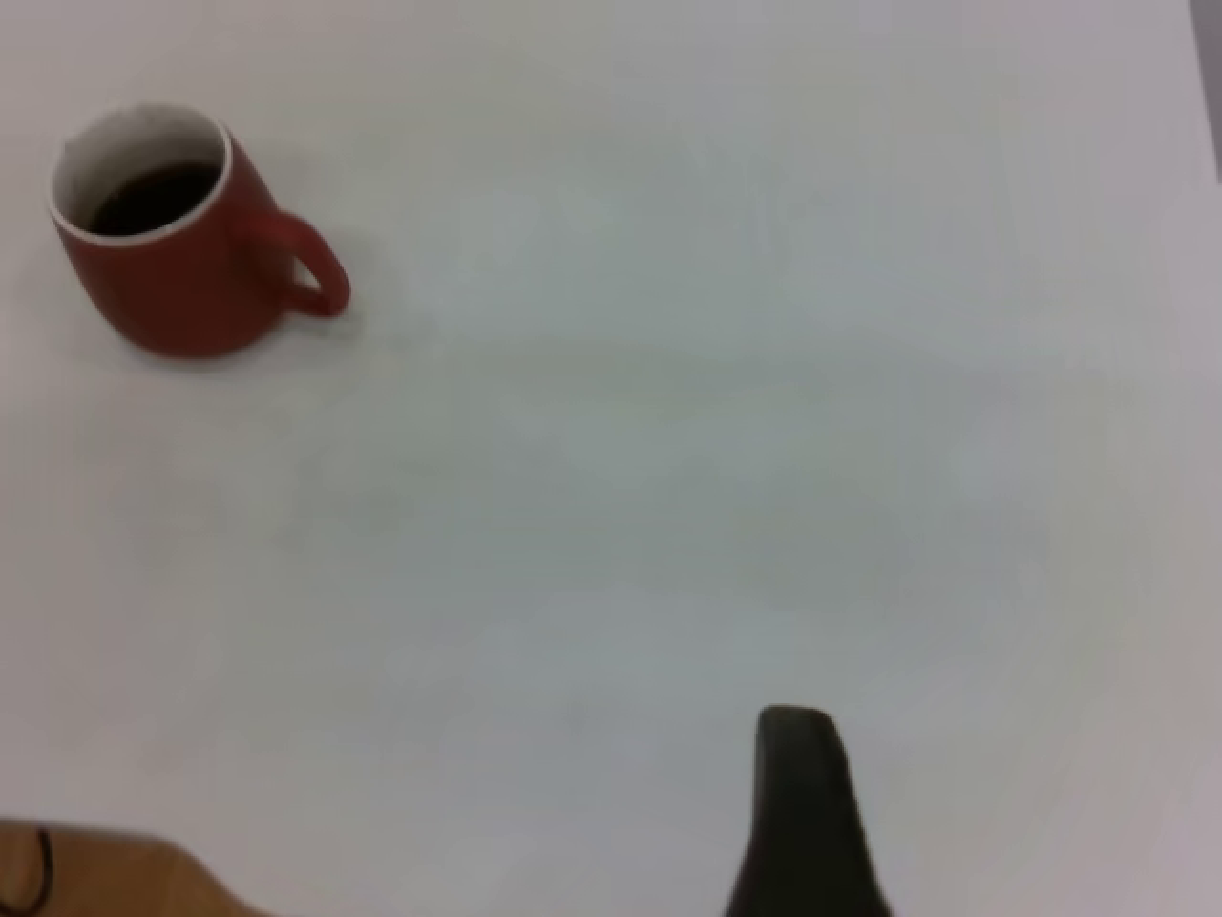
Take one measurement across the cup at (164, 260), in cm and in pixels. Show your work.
Actual size ≈ 9.7 cm
Opposite edges: (104, 313), (259, 177)
Size in pixels = √((259 − 104)² + (313 − 177)²) = 206 px
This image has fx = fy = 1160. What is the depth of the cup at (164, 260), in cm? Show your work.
Depth = focal length × actual size / size in pixels = 1160 × 9.7 / 206 = 54.6 cm
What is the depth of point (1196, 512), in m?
0.53
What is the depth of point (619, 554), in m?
0.53
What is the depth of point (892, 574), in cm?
52.0
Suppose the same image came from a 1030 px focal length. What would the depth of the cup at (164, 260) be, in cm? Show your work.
Depth = focal length × actual size / size in pixels = 1030 × 9.7 / 206 = 48.5 cm
